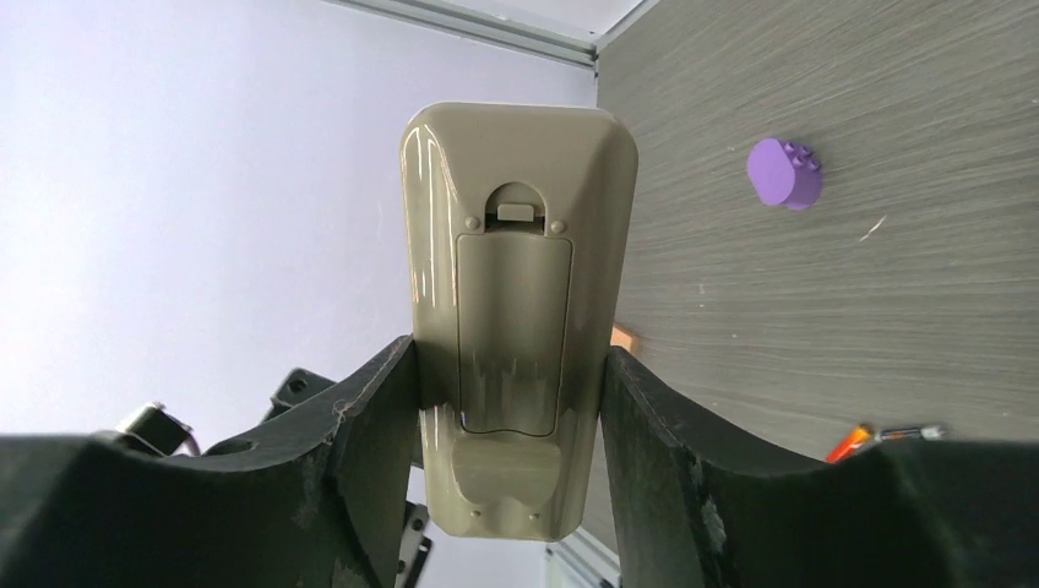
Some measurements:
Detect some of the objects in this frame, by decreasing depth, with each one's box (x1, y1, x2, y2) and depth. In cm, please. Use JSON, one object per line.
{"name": "purple plastic block", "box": [747, 137, 822, 211], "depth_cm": 43.6}
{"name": "orange and black object", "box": [826, 424, 875, 463], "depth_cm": 38.4}

